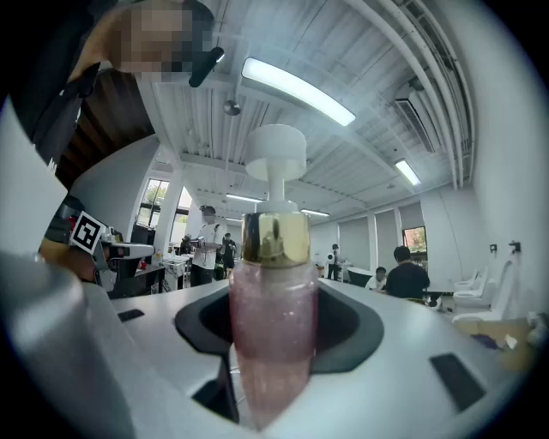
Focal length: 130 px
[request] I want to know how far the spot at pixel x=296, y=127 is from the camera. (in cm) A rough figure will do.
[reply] 165 cm
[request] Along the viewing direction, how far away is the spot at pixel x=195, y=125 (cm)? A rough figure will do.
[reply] 158 cm
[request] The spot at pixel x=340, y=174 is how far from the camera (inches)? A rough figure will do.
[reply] 105 in
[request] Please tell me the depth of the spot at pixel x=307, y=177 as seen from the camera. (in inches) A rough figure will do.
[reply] 115 in
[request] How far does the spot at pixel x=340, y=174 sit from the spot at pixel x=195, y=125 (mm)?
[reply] 2977 mm
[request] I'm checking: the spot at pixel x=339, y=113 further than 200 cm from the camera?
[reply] Nope
